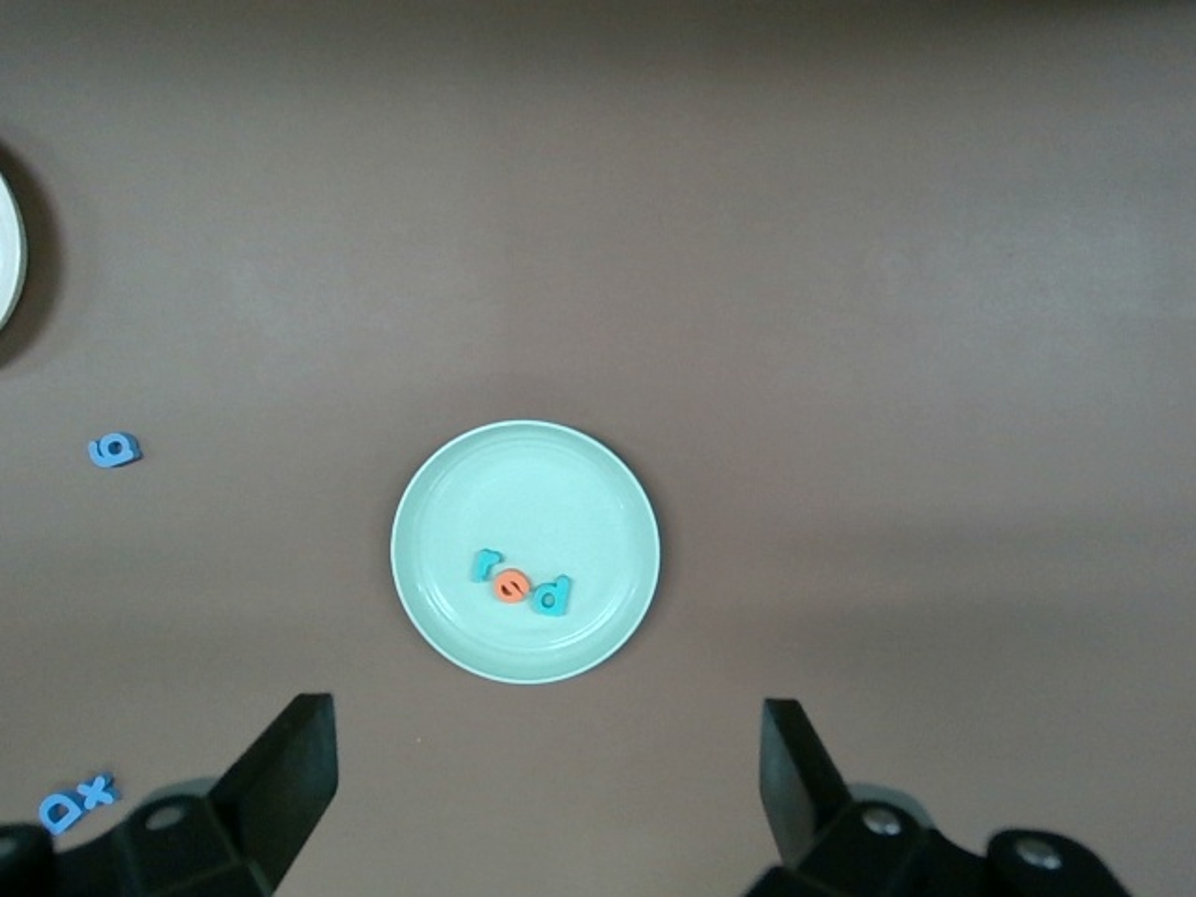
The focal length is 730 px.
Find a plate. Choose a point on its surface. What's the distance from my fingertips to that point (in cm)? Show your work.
Where the fingertips would meet: at (555, 714), depth ~ 16.4 cm
Plate: at (533, 494), depth ~ 54.9 cm
Ahead = object depth - fingertip depth = 54.9 - 16.4 = 38.5 cm
Right of the fingertips ~ -4.2 cm
Down from the fingertips ~ -2.7 cm
Straight-line distance = sqrt(ahead**2 + right**2 + down**2) = sqrt(38.5**2 + (-4.2)**2 + (-2.7)**2) = 38.8 cm
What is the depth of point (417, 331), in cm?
54.6
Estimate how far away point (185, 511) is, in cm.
56.3
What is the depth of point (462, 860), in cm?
58.6
